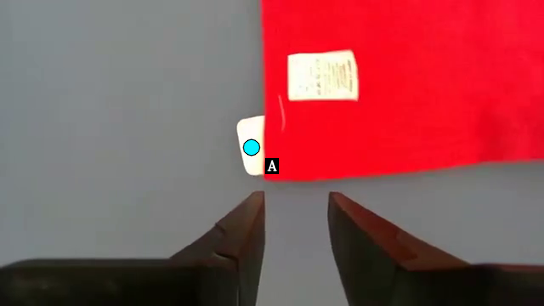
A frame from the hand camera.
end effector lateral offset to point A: Left: 24 millimetres.
